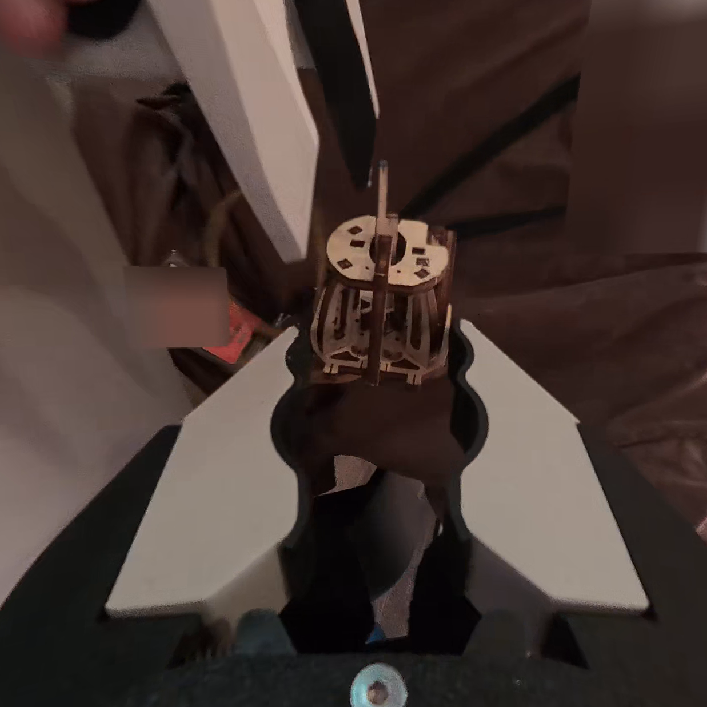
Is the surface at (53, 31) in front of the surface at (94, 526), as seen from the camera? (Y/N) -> N
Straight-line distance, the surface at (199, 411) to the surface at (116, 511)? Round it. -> My estimate is 3 cm.
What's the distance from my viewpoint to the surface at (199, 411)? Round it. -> 10 cm, roughly.
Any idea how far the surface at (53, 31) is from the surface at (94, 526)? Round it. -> Close to 9 cm.
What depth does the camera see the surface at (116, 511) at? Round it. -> The depth is 8 cm.
